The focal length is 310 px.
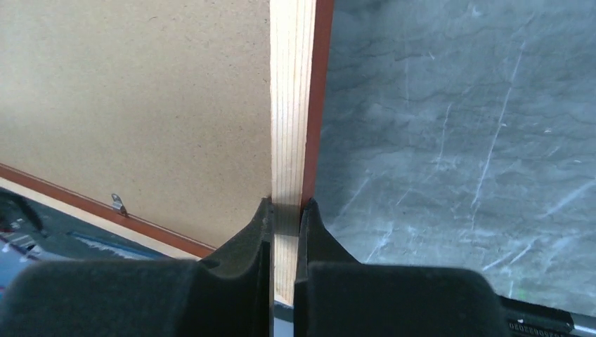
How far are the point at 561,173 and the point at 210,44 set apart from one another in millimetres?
176

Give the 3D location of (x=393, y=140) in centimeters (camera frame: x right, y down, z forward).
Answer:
(4.8, -1.4, 16.1)

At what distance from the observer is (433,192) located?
0.174m

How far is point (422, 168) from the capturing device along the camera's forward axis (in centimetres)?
16.6

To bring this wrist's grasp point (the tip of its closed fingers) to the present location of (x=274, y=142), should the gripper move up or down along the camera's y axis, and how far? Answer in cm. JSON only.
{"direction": "up", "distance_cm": 2.8}

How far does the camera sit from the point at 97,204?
245 mm

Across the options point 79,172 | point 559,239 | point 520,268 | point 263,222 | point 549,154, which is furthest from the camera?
point 79,172

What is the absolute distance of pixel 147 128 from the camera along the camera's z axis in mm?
179

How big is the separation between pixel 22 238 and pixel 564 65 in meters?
0.594

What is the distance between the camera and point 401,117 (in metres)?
0.152

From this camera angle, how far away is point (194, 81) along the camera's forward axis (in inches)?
5.86

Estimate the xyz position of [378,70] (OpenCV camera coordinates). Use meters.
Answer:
(0.035, -0.045, 0.141)

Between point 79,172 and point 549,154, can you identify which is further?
point 79,172

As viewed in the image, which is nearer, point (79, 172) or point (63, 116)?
point (63, 116)

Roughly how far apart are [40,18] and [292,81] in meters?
0.163

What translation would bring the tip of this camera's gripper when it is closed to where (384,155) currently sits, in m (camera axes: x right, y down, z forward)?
(0.050, -0.025, 0.020)

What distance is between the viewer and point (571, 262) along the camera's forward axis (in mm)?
175

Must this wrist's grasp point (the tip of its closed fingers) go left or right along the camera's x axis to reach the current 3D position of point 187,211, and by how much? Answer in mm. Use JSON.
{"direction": "left", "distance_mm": 73}

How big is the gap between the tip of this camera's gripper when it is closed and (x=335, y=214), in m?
0.068

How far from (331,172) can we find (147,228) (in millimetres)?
147

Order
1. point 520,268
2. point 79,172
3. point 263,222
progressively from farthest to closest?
point 79,172 > point 520,268 > point 263,222

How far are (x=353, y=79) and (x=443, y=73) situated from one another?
1.56 inches

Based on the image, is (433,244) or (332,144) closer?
(332,144)

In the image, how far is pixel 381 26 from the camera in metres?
0.130

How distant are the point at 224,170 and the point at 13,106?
0.179m

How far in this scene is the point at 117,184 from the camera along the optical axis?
0.728ft

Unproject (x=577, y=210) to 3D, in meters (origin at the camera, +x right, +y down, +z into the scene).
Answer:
(0.140, 0.022, 0.154)
